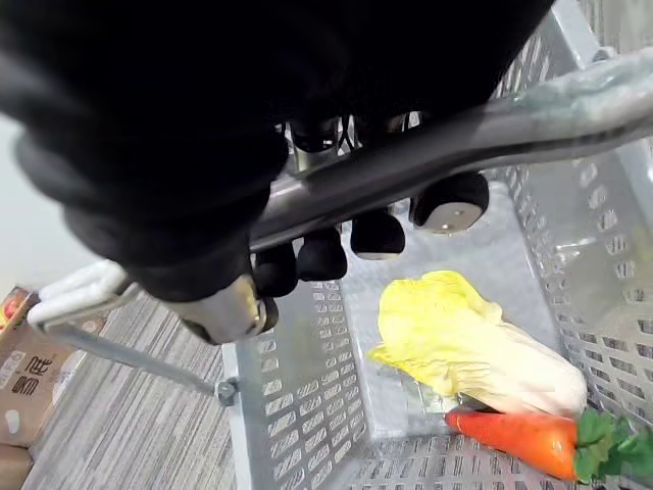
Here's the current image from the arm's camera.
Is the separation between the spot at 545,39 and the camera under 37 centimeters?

yes

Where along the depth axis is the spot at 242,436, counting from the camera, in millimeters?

199 millimeters

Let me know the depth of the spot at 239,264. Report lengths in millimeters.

74 millimeters

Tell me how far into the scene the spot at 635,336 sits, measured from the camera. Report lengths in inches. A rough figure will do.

6 inches

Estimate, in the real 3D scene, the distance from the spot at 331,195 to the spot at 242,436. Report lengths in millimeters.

183 millimeters

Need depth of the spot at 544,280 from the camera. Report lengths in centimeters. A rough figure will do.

29 centimeters

